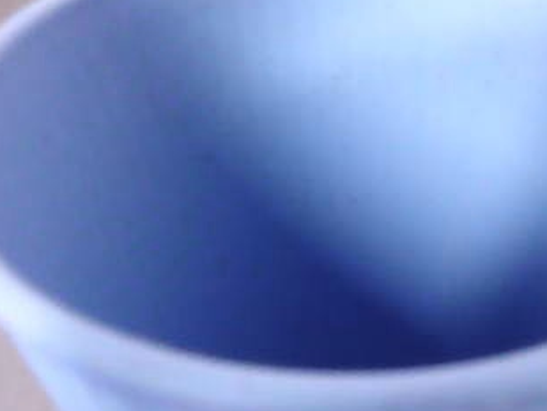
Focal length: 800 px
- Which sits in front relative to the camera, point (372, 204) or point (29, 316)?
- Point (29, 316).
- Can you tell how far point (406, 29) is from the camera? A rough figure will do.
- 111 millimetres.
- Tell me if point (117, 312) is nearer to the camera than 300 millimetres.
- Yes.
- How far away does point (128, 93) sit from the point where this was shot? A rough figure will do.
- 103 millimetres.
